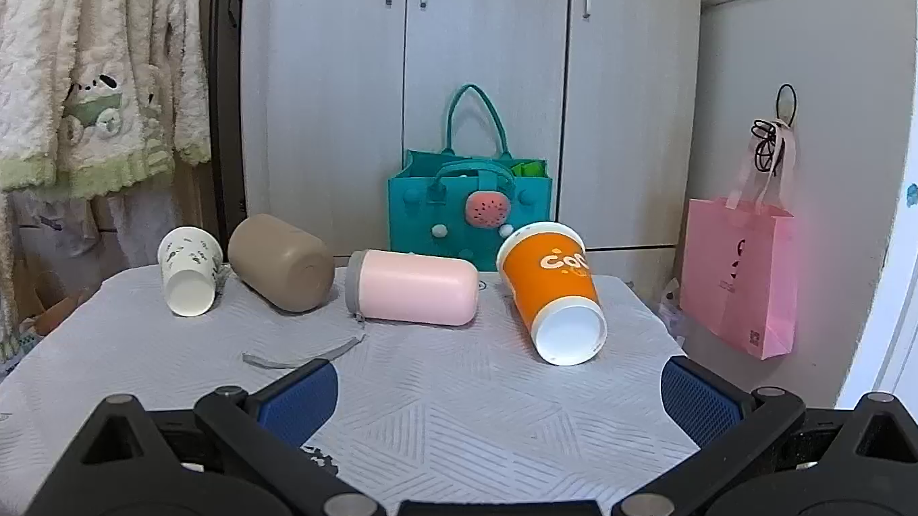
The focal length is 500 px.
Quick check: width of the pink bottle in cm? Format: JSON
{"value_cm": 5.9}
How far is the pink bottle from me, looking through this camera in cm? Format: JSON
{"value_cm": 42.4}
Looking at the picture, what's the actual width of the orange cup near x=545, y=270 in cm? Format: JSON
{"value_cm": 6.8}
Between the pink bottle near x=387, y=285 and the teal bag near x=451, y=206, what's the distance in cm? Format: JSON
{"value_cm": 47.5}
